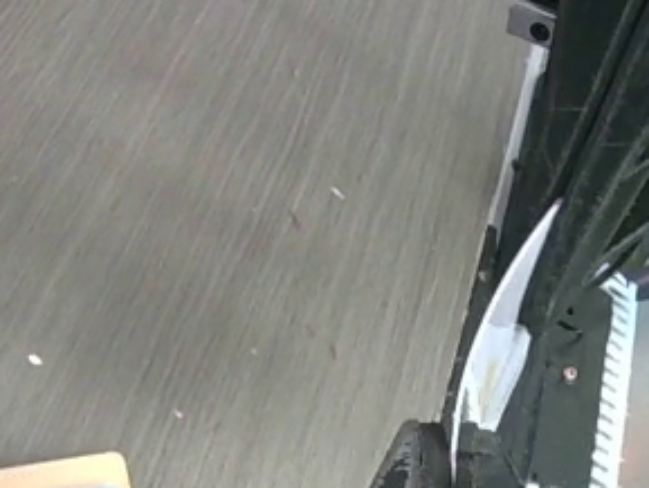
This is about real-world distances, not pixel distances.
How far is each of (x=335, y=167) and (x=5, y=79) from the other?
6.56 inches

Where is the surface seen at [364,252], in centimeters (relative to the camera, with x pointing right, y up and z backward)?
(2.3, -0.5, -48.3)

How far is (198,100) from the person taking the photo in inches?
18.60

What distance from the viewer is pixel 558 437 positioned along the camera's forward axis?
489 mm

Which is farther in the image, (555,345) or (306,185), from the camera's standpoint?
(555,345)

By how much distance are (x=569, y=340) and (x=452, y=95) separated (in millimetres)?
175

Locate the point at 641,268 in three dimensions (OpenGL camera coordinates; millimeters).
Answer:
(221, -16, -594)

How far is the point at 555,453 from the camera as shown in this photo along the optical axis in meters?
0.483

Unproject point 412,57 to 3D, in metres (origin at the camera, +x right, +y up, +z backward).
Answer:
(0.057, 0.117, -0.570)

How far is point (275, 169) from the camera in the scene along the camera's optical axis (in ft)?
1.567

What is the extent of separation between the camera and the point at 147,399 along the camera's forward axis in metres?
0.389

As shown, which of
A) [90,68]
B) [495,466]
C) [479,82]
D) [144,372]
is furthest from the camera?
[479,82]

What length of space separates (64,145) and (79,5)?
7.9cm

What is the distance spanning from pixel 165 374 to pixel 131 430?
0.098 ft

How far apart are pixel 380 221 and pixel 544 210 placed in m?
0.321

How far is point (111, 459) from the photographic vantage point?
1.205 feet

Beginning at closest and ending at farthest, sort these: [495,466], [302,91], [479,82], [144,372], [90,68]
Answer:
[495,466], [144,372], [90,68], [302,91], [479,82]

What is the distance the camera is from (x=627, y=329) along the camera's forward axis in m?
0.564

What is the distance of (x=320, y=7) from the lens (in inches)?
21.55

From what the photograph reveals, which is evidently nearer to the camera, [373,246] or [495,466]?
[495,466]

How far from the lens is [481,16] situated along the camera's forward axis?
626mm

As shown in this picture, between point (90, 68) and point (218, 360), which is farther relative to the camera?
point (90, 68)

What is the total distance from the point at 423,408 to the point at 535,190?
0.296m
